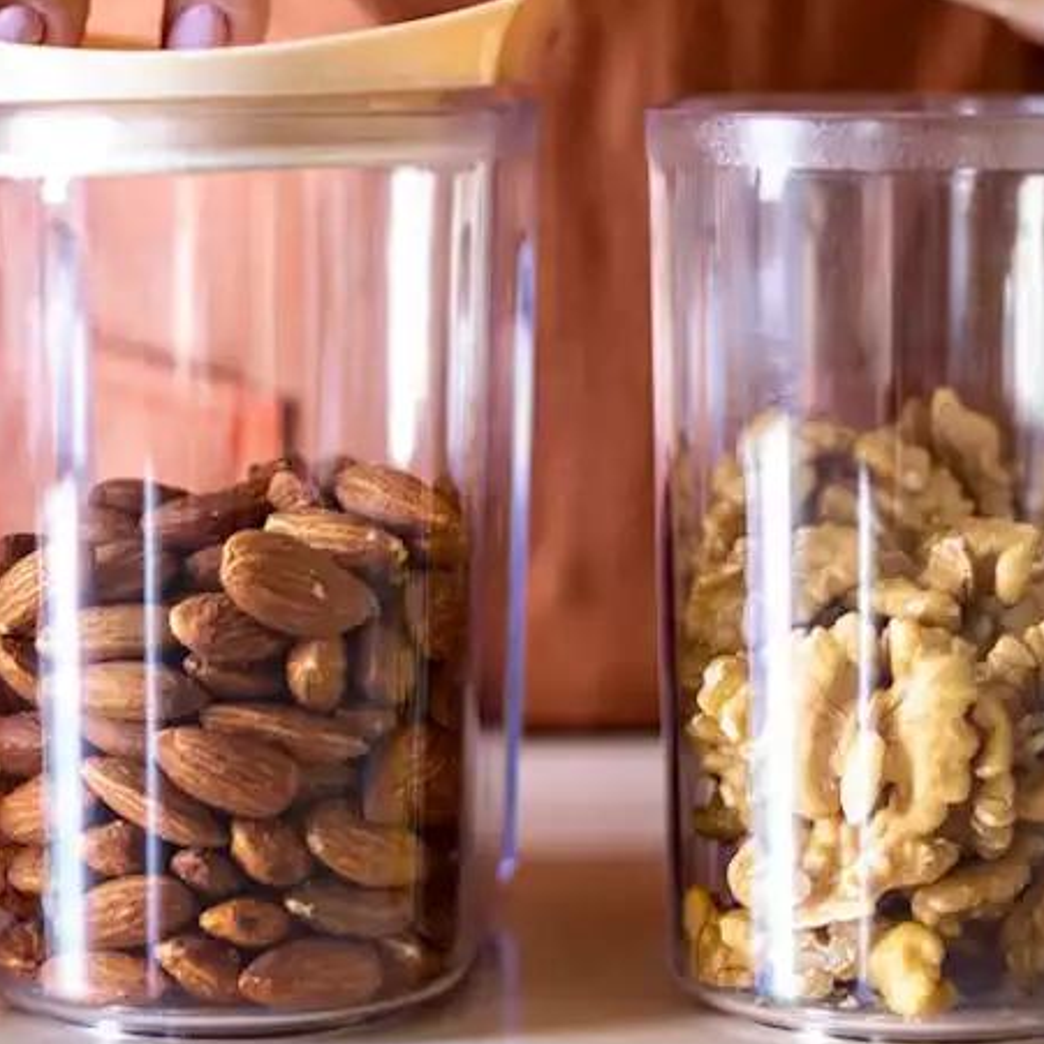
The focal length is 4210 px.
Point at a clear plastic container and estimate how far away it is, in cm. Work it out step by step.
Location: (924, 554)
Endpoints: (915, 1033), (924, 109)
Apparent size = √((924 - 915)² + (1033 - 109)²) = 924 px
Actual size ≈ 14.3 cm
Depth = focal length · actual size / apparent size = 4210 · 14.3 / 924 = 65.2 cm
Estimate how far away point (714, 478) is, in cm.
66.7
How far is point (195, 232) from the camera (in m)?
0.666
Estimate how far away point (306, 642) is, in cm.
63.5
